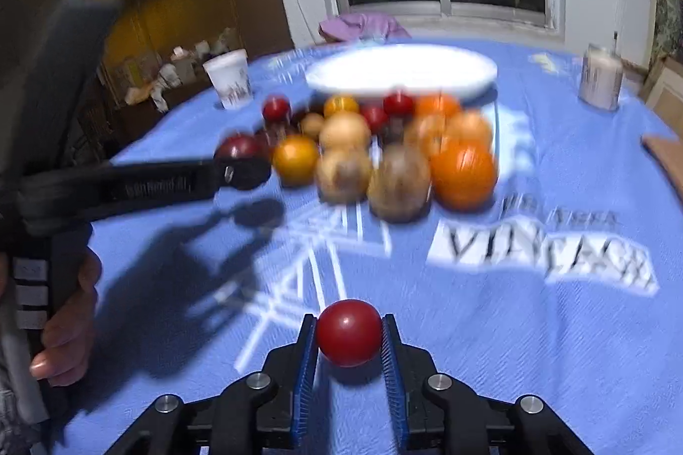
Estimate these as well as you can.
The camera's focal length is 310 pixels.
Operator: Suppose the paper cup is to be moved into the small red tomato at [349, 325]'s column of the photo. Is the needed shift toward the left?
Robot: No.
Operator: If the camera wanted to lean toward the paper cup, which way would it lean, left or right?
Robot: Left.
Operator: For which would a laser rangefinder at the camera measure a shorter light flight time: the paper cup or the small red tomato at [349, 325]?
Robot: The small red tomato.
